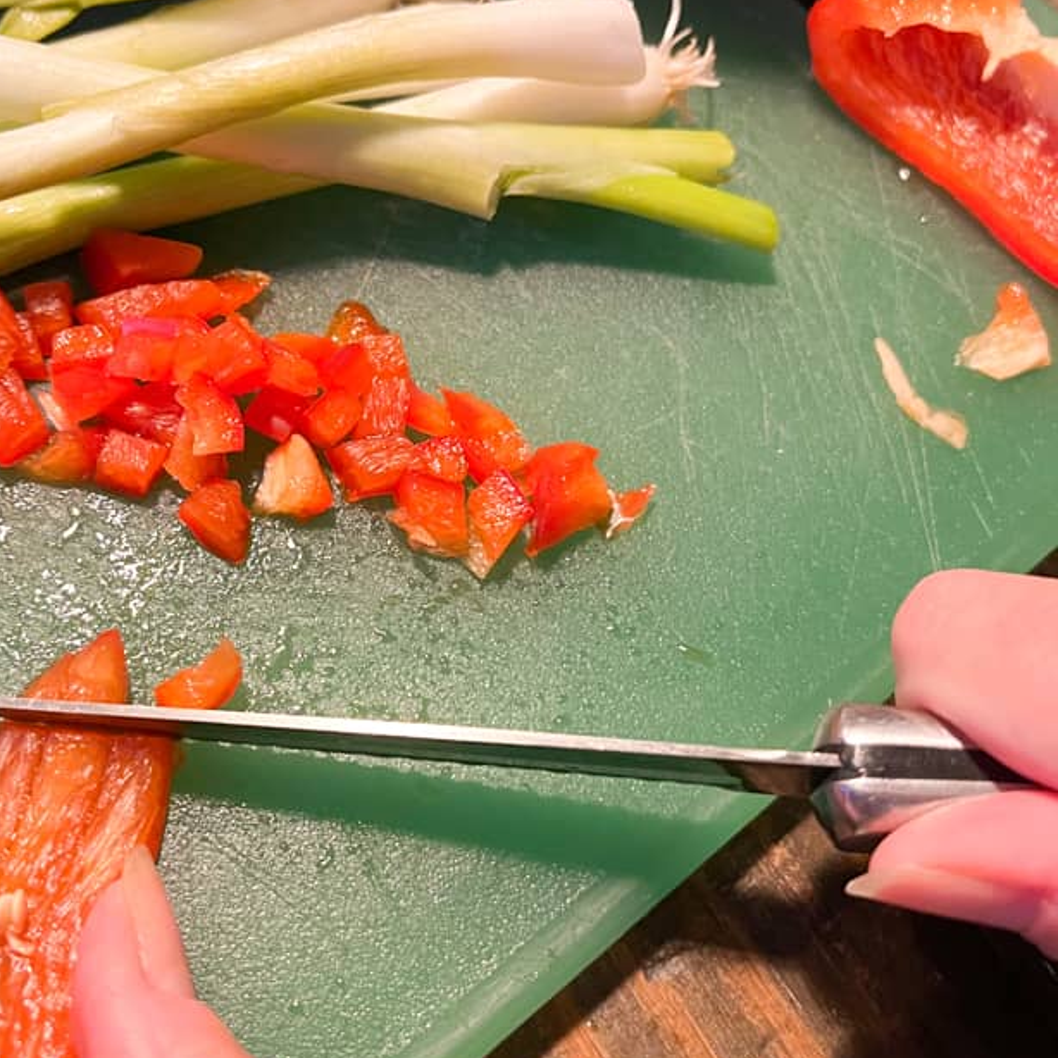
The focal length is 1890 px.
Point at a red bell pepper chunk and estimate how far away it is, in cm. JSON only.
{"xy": [135, 259], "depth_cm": 26.4}
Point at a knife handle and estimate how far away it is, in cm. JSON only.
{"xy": [896, 772], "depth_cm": 21.2}
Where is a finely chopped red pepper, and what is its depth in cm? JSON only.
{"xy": [207, 404], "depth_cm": 24.9}
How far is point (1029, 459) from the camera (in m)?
0.268
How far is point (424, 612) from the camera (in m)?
0.249
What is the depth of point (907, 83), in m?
0.293
